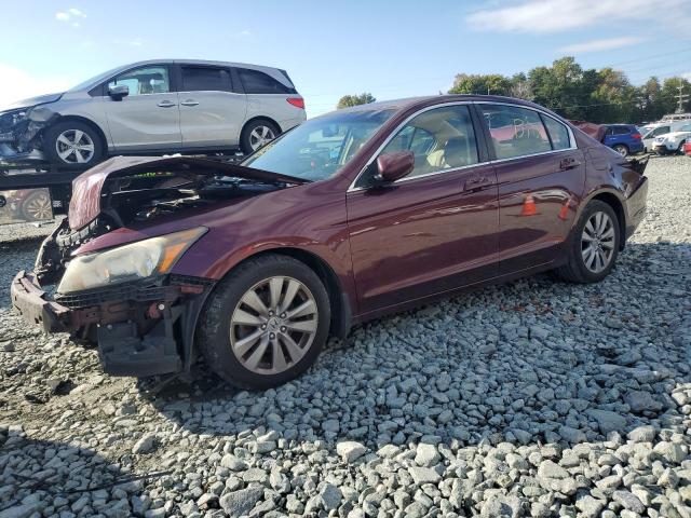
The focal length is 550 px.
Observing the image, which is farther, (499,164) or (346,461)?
(499,164)

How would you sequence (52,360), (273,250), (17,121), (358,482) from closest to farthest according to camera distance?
1. (358,482)
2. (273,250)
3. (52,360)
4. (17,121)

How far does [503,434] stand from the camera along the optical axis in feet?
8.72

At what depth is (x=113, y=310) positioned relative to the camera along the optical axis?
9.53 feet

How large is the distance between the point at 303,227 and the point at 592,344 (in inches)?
82.3

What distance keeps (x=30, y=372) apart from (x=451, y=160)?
3347mm

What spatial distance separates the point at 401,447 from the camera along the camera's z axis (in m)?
2.61

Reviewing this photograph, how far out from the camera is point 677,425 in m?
2.62

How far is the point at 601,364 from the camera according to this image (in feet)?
11.0

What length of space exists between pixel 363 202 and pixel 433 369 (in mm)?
1140

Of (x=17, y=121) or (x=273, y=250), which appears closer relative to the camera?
(x=273, y=250)

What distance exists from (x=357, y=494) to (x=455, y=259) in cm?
205

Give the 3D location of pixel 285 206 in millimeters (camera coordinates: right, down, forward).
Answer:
(-359, -314, 3270)

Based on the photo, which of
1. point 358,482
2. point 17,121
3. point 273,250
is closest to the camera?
point 358,482

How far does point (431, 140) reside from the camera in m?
3.98

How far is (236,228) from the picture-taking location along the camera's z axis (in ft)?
10.1

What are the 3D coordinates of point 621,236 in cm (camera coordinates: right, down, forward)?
(258, -21, 509)

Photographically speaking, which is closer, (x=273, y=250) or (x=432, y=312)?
(x=273, y=250)

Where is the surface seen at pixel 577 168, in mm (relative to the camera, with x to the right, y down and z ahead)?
(1988, -774, 4680)

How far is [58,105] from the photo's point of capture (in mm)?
7238

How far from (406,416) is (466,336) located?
1.19m

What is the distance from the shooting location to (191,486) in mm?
2398

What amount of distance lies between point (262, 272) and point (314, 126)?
179 cm
